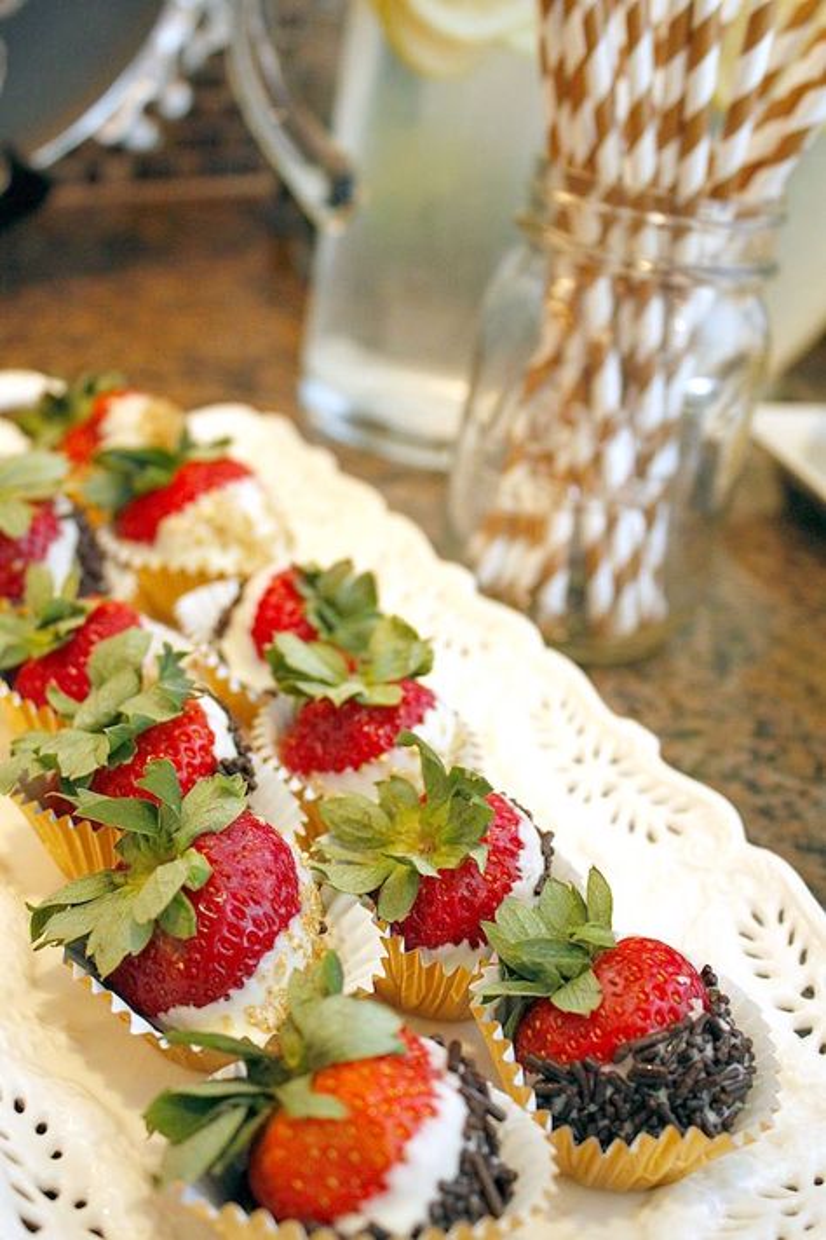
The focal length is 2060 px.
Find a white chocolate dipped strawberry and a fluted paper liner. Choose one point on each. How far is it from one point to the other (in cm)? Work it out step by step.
White chocolate dipped strawberry: at (192, 907), depth ~ 36.5 cm
Fluted paper liner: at (337, 937), depth ~ 39.7 cm
Offset across the image ~ 2.6 cm
Depth offset = 39.7 - 36.5 = 3.2 cm
Total distance = sqrt(offset across the image**2 + depth offset**2) = sqrt(2.6**2 + 3.2**2) = 4.1 cm
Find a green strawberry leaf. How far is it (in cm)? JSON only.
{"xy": [270, 1073], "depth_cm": 33.5}
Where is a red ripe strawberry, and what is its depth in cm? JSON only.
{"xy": [222, 923], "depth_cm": 36.8}
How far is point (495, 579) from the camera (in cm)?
54.1
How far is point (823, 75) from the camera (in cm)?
46.3
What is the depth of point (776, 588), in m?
0.602
